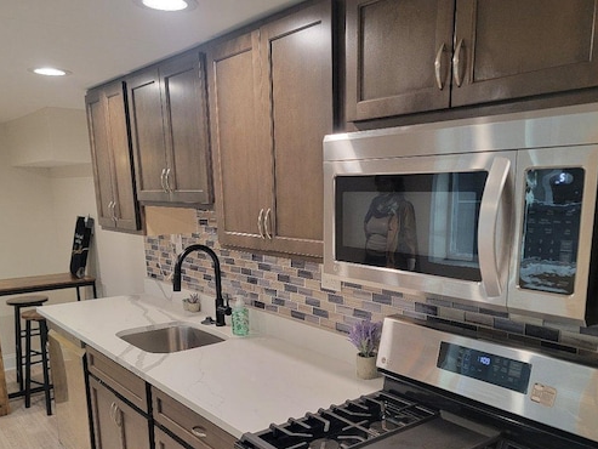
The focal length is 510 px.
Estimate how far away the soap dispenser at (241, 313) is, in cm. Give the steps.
Edge pixels: (239, 295), (241, 336)
Real size ≈ 19.2 cm
Size in the image = √((241 - 239)² + (336 - 295)²) = 41 px
Distance from the camera = focal length × real size / size in the image = 510 × 19.2 / 41 = 238.8 cm
